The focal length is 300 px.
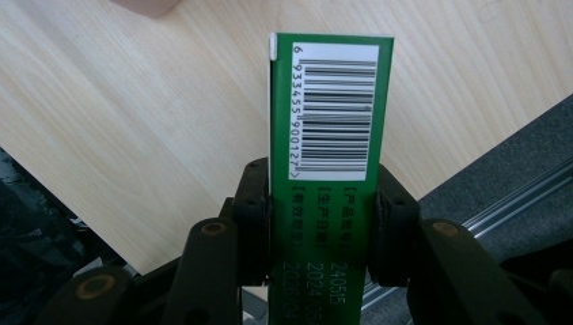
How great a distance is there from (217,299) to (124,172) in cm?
24.5

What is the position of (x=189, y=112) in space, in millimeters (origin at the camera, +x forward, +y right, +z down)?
(247, -81, -42)

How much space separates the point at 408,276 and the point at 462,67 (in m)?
0.23

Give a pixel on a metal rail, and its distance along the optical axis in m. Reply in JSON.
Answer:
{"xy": [511, 206], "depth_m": 1.009}

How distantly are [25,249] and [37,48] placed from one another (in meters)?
0.24

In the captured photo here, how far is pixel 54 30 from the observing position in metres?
0.23

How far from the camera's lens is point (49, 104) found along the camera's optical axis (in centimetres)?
23.9

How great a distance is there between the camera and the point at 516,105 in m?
0.26

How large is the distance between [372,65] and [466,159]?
247 millimetres

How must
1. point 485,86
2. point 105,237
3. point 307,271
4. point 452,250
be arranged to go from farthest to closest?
point 105,237, point 485,86, point 307,271, point 452,250

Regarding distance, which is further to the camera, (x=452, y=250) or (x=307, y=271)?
(x=307, y=271)

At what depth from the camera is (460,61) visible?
0.25 metres

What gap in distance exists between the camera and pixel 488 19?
0.784 ft

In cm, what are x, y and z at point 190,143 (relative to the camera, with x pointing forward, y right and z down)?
(25.4, -8.2, -1.6)

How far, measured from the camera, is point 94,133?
0.25m

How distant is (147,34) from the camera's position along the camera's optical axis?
0.753 ft

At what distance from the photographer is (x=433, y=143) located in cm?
26.5

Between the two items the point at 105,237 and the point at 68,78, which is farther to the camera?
the point at 105,237
